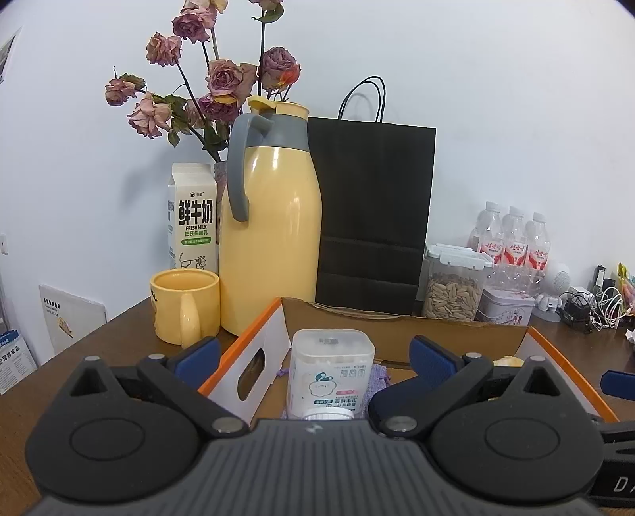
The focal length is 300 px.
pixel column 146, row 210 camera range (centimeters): 64.0
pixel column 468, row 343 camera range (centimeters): 32.3
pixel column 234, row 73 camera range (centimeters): 34.4
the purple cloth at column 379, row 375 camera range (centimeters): 30.8
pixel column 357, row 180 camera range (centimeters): 46.8
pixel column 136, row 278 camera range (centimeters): 68.8
